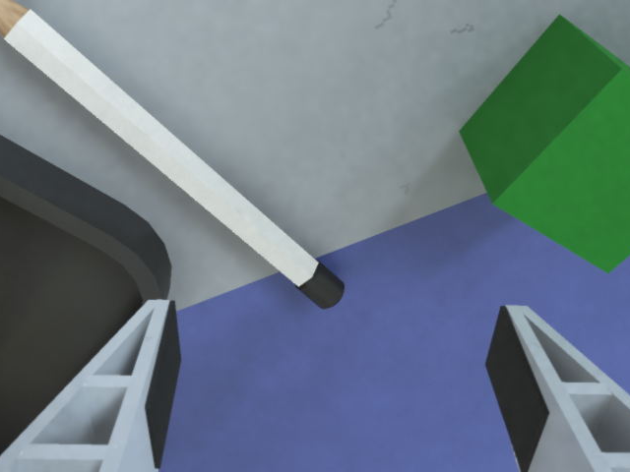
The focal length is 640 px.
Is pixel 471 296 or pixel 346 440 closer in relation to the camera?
pixel 471 296

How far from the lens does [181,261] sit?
169 millimetres

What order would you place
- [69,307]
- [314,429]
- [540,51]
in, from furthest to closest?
[314,429], [69,307], [540,51]

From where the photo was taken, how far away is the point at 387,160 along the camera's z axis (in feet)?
0.50

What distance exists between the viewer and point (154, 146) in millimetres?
140

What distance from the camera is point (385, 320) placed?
0.601 feet

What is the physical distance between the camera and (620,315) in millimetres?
184

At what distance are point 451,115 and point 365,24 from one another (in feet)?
0.10

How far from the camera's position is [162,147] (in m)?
0.14

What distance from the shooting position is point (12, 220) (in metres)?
0.16

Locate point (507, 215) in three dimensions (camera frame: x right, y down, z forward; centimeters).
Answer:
(4.8, -0.5, 16.4)

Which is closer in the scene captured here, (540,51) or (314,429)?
(540,51)

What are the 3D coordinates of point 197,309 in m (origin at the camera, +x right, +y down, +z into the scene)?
(-0.033, 0.021, 0.179)

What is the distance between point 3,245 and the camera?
16.1cm

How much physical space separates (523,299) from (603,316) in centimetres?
2.4

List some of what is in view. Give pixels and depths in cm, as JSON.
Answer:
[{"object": "pencil", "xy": [159, 147], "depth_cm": 14.0}, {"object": "cube", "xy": [586, 147], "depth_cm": 11.7}]

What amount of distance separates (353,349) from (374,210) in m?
0.05

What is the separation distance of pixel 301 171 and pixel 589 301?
89 millimetres
